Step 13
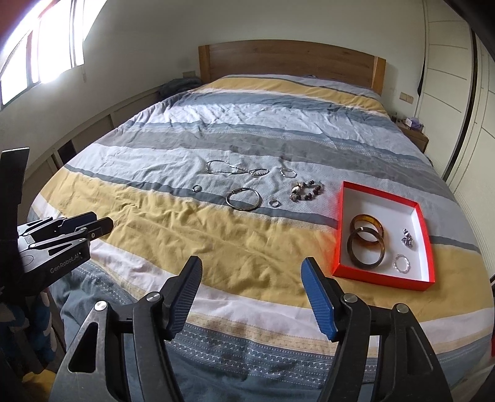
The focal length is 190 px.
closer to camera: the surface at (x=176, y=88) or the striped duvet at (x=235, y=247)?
The striped duvet at (x=235, y=247).

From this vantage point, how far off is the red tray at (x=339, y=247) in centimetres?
26.8 cm.

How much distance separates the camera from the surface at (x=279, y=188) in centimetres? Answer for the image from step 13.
42.2 cm.

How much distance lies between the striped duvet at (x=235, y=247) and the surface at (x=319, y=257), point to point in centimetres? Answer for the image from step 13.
14.0 cm.

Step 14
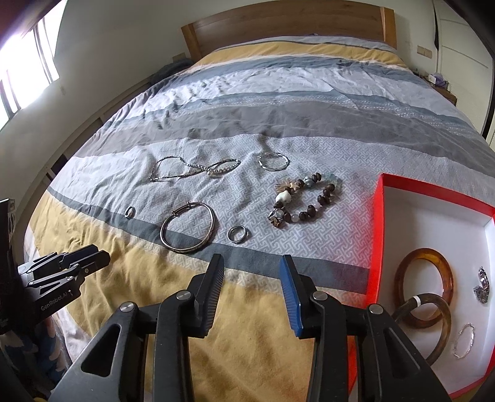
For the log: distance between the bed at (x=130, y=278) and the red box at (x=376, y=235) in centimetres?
26.1 cm.

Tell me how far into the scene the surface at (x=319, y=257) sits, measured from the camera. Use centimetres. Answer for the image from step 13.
29.3 cm.

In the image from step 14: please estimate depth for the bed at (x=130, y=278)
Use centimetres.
18.0 cm.

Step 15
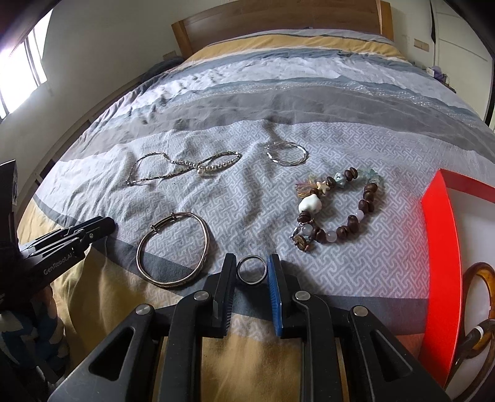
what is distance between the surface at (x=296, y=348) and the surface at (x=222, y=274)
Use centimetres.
6.2 cm.

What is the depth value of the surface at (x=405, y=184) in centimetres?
12.3 cm.

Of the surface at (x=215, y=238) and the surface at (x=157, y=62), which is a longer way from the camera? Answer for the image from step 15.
The surface at (x=157, y=62).

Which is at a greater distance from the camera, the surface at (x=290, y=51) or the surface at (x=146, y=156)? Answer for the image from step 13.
The surface at (x=290, y=51).

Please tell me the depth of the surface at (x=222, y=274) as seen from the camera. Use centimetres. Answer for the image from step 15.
9.3 cm.

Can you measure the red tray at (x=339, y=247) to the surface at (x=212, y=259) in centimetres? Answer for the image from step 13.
19.8 cm.

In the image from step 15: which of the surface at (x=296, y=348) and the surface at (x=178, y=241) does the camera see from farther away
The surface at (x=178, y=241).

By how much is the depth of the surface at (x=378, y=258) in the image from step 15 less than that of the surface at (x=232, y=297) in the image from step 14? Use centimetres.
5.5 cm.

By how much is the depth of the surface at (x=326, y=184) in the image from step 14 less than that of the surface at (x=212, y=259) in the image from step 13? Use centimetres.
9.0 cm.

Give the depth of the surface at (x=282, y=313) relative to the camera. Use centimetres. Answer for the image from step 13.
23.3 cm.

